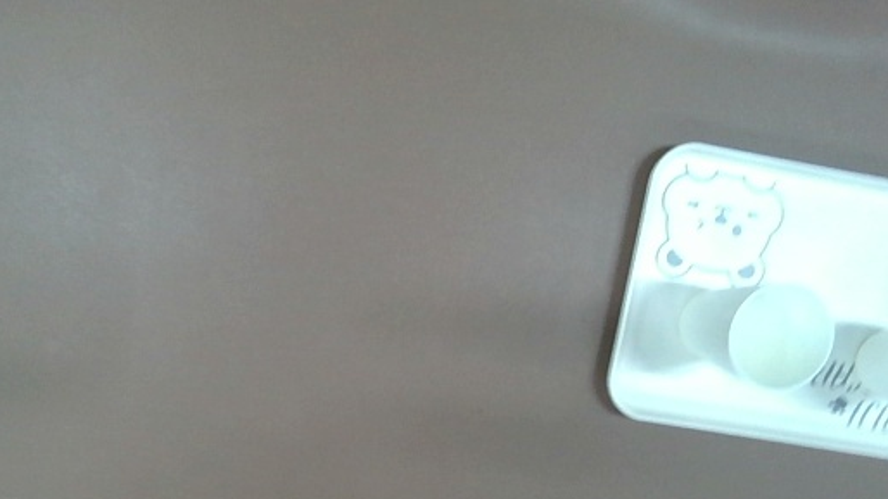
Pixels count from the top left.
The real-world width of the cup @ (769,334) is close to 3 inches.
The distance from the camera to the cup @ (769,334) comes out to 18 inches.
